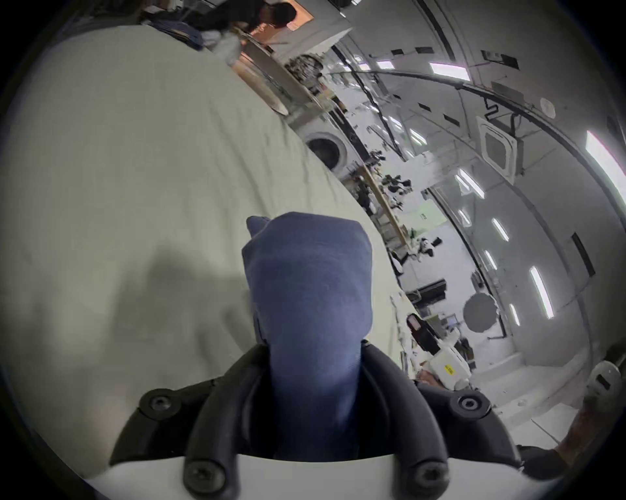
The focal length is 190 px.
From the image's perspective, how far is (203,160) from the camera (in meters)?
0.229

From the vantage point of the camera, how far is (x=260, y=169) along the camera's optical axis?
363 millimetres

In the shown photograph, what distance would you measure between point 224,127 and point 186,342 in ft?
1.264

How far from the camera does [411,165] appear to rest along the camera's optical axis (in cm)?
616.2

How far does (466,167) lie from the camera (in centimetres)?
544.6

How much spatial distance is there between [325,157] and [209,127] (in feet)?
4.693

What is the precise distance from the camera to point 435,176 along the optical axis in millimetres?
6026

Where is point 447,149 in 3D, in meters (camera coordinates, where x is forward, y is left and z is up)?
(5.174, -5.086, 3.862)

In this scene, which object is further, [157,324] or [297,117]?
[297,117]

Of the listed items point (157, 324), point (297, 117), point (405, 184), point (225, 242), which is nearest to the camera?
point (157, 324)

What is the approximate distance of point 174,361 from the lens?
4.57 inches

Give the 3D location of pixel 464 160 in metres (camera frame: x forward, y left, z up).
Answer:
(5.270, -6.112, 3.654)

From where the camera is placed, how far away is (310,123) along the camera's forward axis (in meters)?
1.247

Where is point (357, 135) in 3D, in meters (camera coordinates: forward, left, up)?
(1.327, -0.366, 0.957)

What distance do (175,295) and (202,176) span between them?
168 millimetres

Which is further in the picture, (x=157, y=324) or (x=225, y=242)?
(x=225, y=242)

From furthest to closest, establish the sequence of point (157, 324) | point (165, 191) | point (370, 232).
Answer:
point (370, 232) > point (165, 191) > point (157, 324)

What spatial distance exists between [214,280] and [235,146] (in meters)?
0.275

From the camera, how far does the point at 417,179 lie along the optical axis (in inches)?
245.32

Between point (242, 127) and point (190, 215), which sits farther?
point (242, 127)

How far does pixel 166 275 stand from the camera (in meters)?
0.144

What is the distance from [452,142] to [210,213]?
8.374m

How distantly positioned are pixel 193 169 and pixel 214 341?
22.4cm
